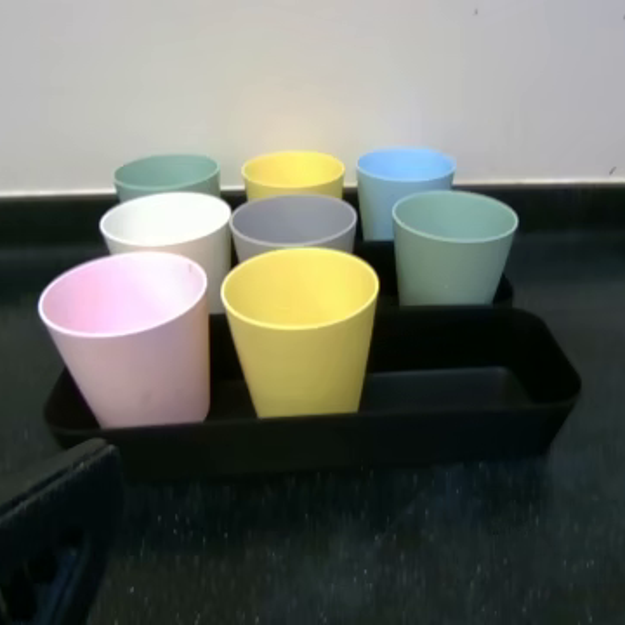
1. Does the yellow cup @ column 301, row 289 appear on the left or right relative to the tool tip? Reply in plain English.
Left for the yellow cup @ column 301, row 289.
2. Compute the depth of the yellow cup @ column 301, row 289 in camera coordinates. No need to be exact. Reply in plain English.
Its depth is about 30 cm.
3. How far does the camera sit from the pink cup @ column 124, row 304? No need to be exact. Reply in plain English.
Its depth is about 29 cm.
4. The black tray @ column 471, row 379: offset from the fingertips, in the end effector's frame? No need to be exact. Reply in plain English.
In the end effector's own frame, reaching the black tray @ column 471, row 379 takes a move of 5 cm right, 12 cm down and 23 cm forward.
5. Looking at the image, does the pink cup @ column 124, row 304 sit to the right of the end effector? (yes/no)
no
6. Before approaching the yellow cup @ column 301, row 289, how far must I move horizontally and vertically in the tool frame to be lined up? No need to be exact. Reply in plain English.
It's 4 cm left and 5 cm down in the gripper's frame.
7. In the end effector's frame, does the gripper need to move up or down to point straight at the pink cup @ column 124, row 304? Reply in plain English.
For pointing at the pink cup @ column 124, row 304, the required vertical shift in the gripper frame is down.
